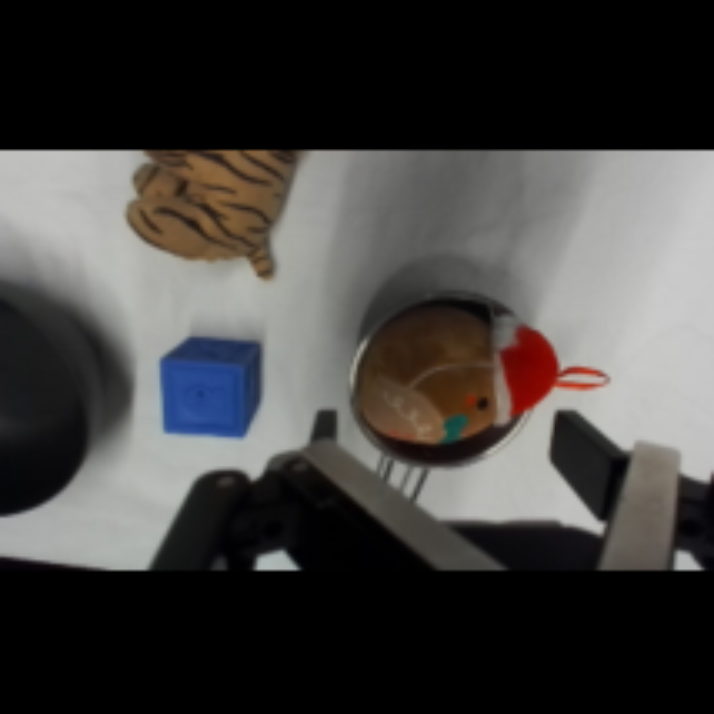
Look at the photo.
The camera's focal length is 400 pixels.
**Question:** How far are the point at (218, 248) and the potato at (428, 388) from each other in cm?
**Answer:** roughly 15 centimetres

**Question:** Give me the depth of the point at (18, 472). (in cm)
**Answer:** It's about 31 centimetres away.

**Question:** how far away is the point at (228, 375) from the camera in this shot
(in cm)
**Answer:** Depth: 27 centimetres.

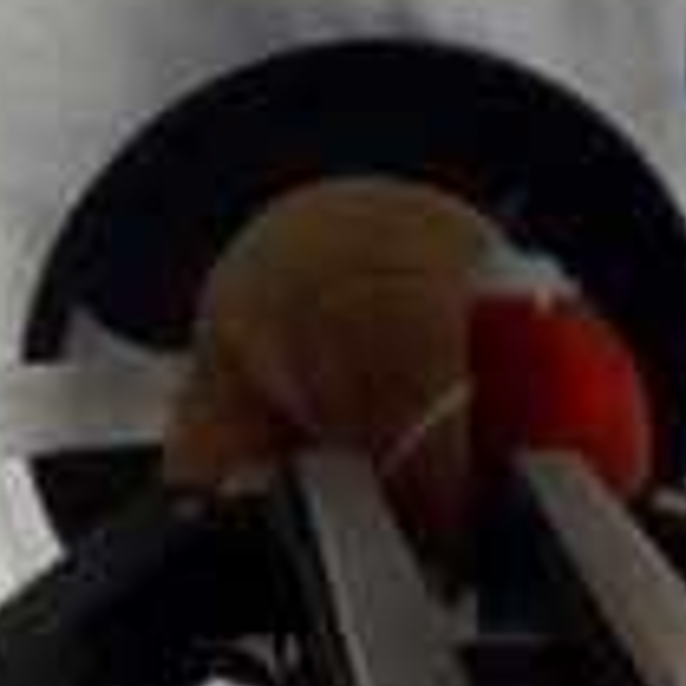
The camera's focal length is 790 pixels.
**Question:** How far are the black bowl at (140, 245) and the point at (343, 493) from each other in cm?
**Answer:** roughly 12 centimetres

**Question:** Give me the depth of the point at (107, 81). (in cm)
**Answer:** It's about 23 centimetres away.

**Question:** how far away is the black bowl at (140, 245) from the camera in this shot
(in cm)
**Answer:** Depth: 21 centimetres.

